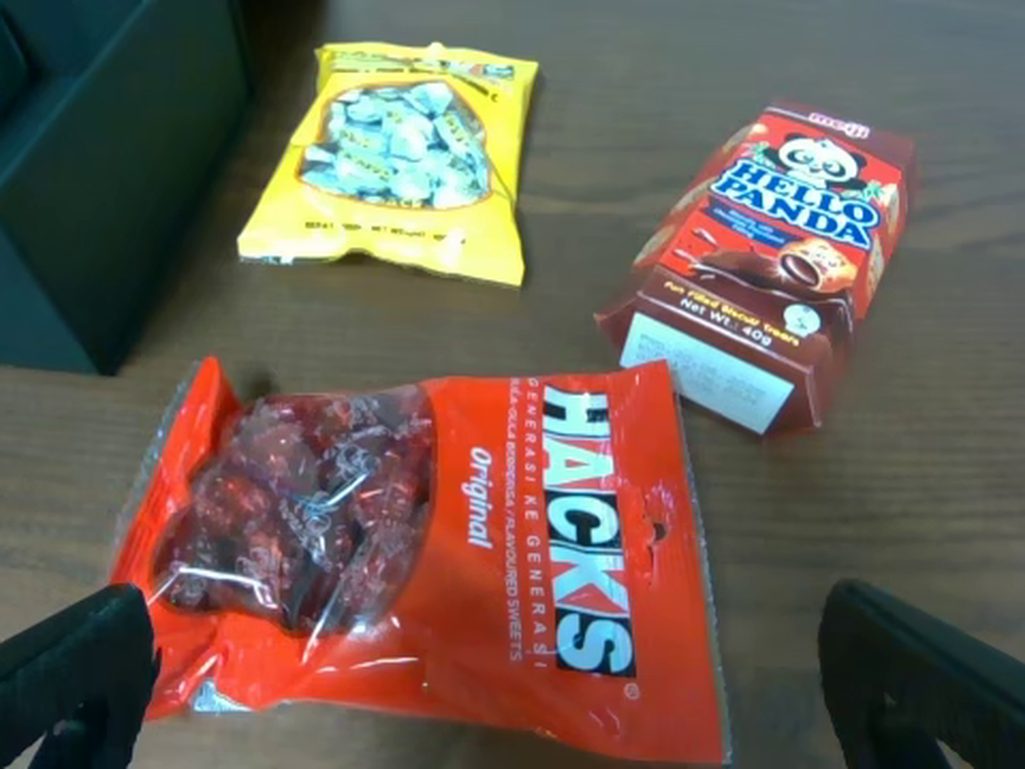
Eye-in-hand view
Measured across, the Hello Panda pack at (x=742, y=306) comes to 7.6 cm.
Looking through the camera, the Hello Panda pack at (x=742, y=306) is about 22.0 cm away.
